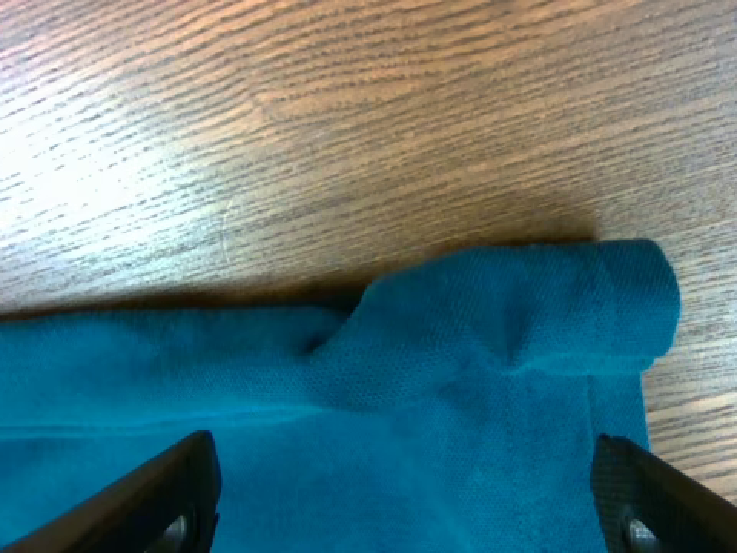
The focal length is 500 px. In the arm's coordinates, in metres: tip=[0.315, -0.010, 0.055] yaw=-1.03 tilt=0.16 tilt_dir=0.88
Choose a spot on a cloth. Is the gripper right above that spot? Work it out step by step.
Cloth: at (418, 381)
Going straight down, the gripper lands at: (423, 373)
Error right in the picture: about -0.001 m
Error up in the picture: about -0.004 m
Picture right, in the arm's axes = (cos(yaw), sin(yaw)) = (cos(-1.03), sin(-1.03)) = (0.515, -0.857)
Picture up, in the arm's axes = (-sin(yaw), cos(yaw)) = (0.857, 0.515)
Move = error right * picture right + error up * picture up = -0.001 * (0.515, -0.857) + (-0.004) * (0.857, 0.515) = (-0.004, -0.001) m
Goal = tip + move = (0.315, -0.010) + (-0.004, -0.001) = (0.311, -0.011) m
Distance to move = sqrt((-0.004)^2 + (-0.001)^2) = 0.004 m
Lined up (within 0.02 m)? 0.004 < 0.02, so yes
